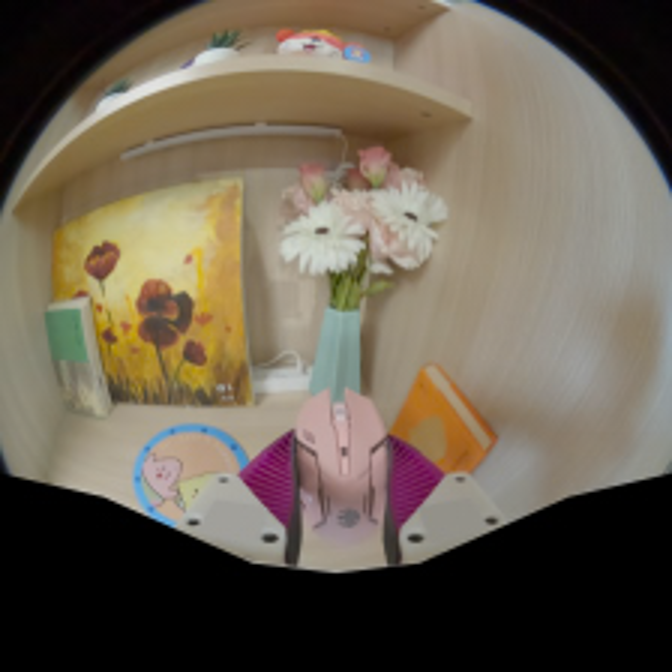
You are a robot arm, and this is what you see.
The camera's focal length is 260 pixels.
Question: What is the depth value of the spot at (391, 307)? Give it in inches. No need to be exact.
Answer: 17 inches

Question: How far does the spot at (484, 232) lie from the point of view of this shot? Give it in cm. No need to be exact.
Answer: 21 centimeters

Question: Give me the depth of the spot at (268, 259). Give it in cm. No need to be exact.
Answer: 46 centimeters

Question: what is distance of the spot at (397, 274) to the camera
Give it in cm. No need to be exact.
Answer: 40 centimeters

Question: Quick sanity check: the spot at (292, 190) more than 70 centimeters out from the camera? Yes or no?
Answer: No

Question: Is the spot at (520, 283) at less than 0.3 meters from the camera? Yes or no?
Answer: Yes

